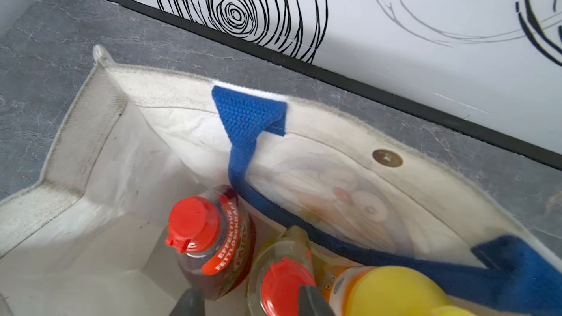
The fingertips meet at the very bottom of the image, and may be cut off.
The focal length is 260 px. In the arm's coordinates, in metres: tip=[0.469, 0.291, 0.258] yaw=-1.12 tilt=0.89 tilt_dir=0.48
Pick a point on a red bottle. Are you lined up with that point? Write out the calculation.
Red bottle: at (211, 227)
Where the gripper would land if lowered vertically: (255, 292)
Offset right in the image ≈ -0.024 m
Offset up in the image ≈ 0.031 m
Image right, in the arm's axes = (cos(yaw), sin(yaw)) = (cos(-1.12), sin(-1.12)) = (0.436, -0.900)
Image up, in the arm's axes = (-sin(yaw), cos(yaw)) = (0.900, 0.436)
Move = offset right · image right + offset up · image up = -0.024 · (0.436, -0.900) + 0.031 · (0.900, 0.436) = (0.017, 0.035) m
New position = tip + move = (0.469, 0.291) + (0.017, 0.035) = (0.486, 0.326) m
Length of the move = √(0.017² + 0.035²) = 0.039 m
Lined up (within 0.02 m)? 0.039 ≥ 0.02, so no
